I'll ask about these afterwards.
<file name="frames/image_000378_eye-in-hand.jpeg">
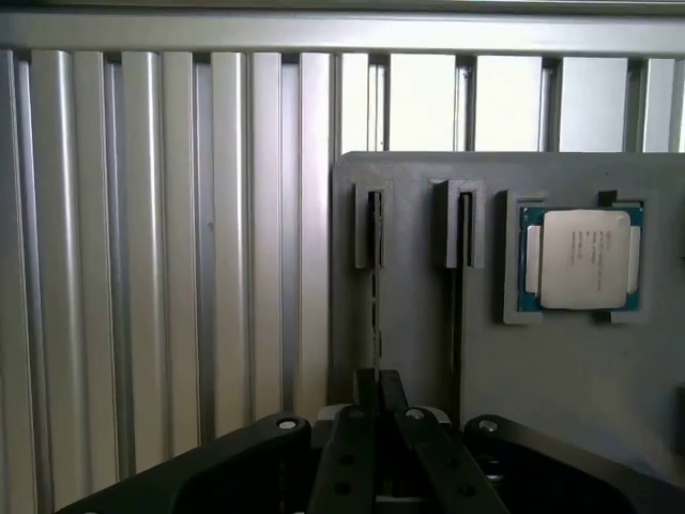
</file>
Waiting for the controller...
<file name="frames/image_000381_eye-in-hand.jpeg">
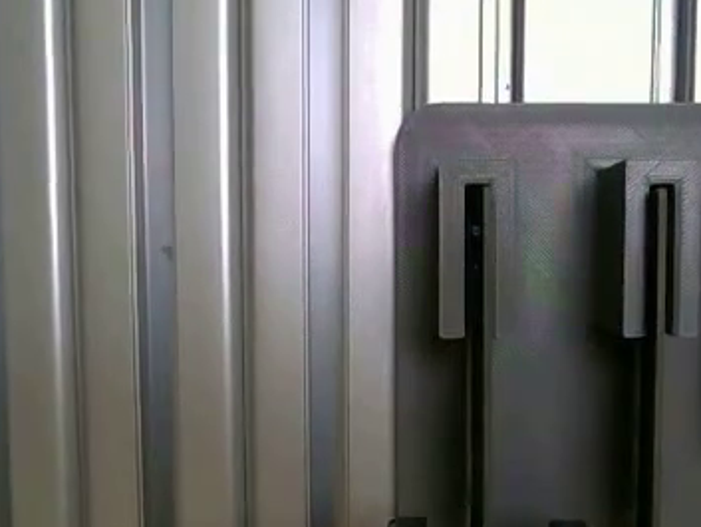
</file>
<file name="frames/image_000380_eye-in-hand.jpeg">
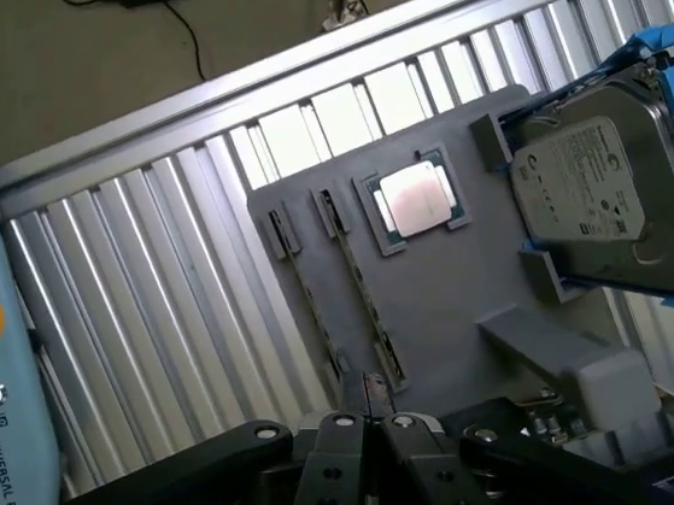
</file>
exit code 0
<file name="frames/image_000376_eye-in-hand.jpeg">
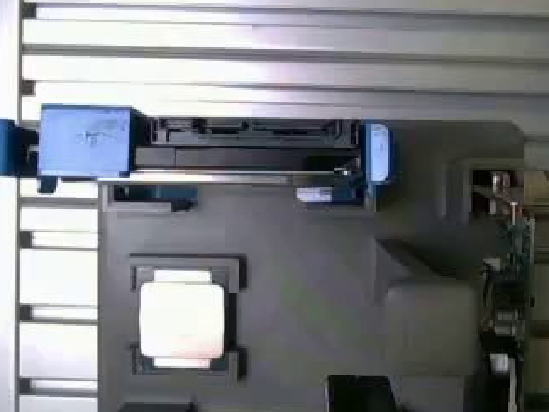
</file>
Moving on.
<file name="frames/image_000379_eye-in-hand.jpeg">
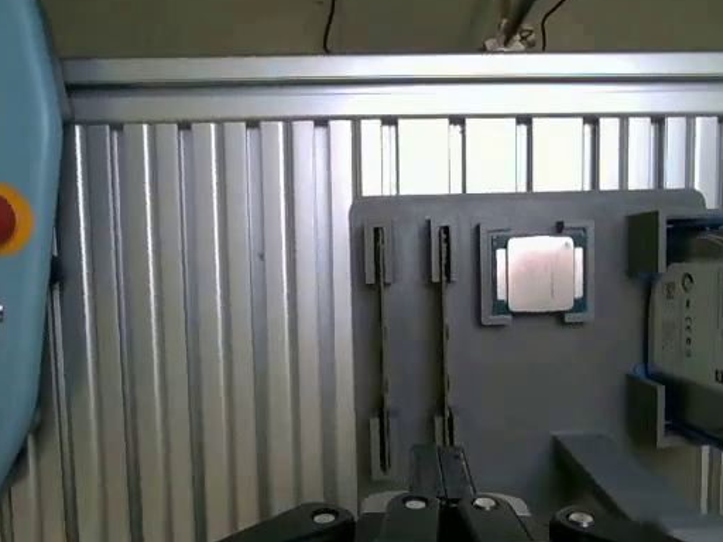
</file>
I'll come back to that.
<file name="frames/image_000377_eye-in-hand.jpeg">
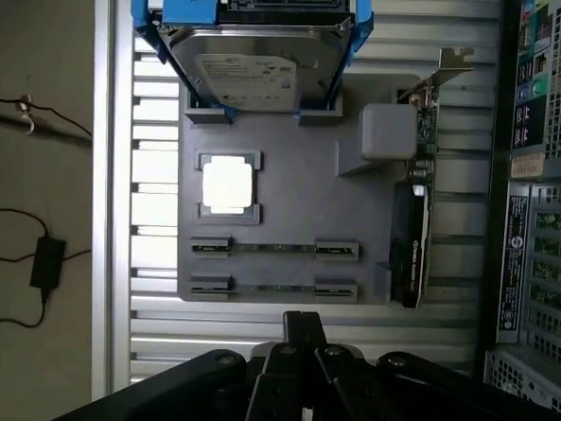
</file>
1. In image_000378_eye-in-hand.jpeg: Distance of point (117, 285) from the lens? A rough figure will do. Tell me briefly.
Its depth is about 8 inches.
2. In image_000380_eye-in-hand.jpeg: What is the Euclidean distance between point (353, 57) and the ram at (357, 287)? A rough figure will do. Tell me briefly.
Best guess: 6 inches.
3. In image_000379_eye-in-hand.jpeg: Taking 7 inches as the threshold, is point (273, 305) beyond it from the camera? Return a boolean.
True
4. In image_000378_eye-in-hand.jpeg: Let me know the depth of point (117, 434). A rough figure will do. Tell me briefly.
8 inches or so.
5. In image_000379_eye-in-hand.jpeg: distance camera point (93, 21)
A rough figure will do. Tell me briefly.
Approximately 48 inches.
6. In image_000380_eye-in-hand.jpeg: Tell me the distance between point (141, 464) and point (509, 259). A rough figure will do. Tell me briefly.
Around 12 inches.
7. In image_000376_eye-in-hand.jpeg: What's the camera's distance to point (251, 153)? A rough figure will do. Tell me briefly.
Depth: 8 inches.
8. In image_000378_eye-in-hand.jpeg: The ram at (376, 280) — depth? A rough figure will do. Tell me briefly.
7 inches.
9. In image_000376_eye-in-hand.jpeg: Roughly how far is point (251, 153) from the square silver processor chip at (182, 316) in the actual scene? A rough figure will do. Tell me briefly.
Close to 6 inches.
